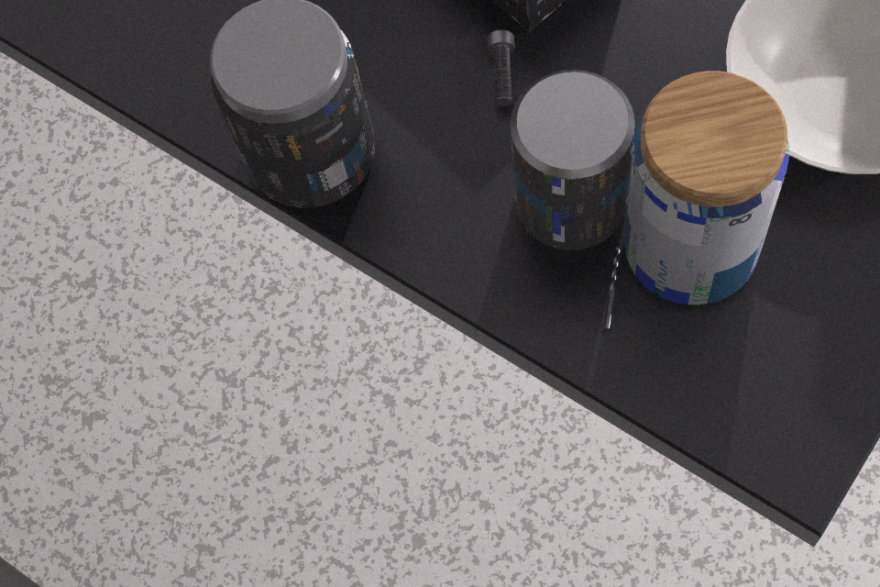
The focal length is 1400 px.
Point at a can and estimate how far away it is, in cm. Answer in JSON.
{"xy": [572, 158], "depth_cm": 82.3}
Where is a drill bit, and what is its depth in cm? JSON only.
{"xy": [611, 292], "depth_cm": 90.3}
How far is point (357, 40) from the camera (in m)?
0.996
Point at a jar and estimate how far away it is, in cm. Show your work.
Position in the image: (704, 185)
Edge pixels: (632, 165), (772, 209)
Size in pixels = √((772 − 632)² + (209 − 165)²) = 147 px
Physical size ≈ 8.4 cm
Depth = focal length × physical size ÷ size in pixels = 1400 × 8.4 ÷ 147 = 80.0 cm
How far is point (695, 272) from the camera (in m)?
0.846
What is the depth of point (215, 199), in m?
1.799
